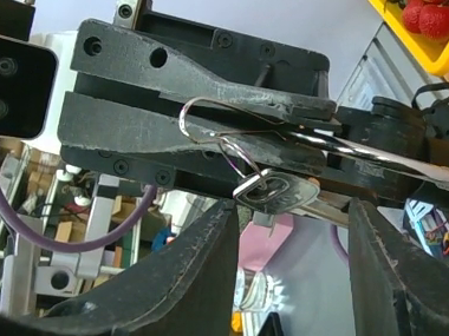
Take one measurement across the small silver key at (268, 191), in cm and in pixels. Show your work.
Real span ≈ 2.9 cm
Opposite edges: (239, 184), (309, 201)
Span in the image = sqrt((309 - 239)^2 + (201 - 184)^2) = 72 px
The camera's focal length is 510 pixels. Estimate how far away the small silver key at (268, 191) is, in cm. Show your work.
Depth = focal length * real span / span in the image = 510 * 2.9 / 72 = 20.5 cm
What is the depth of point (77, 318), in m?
0.066
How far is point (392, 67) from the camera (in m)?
0.677
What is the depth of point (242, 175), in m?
0.204
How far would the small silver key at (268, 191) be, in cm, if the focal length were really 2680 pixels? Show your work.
Depth = focal length * real span / span in the image = 2680 * 2.9 / 72 = 107.9 cm
